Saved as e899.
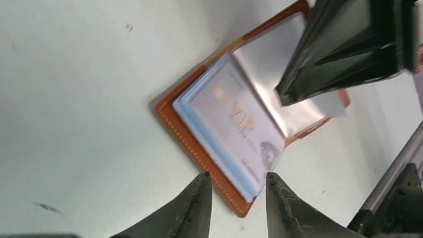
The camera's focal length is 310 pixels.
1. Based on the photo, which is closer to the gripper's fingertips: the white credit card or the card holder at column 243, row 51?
the white credit card
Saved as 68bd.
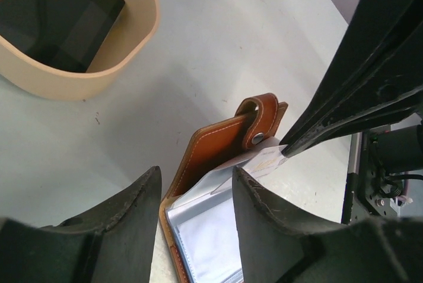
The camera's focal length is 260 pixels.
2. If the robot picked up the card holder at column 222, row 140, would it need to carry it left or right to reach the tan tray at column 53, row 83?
left
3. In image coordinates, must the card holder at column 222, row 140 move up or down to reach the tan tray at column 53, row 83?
up
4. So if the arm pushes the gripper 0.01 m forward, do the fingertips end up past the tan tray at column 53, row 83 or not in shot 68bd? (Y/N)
N
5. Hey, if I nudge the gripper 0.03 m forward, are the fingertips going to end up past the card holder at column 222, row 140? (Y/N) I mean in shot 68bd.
Y
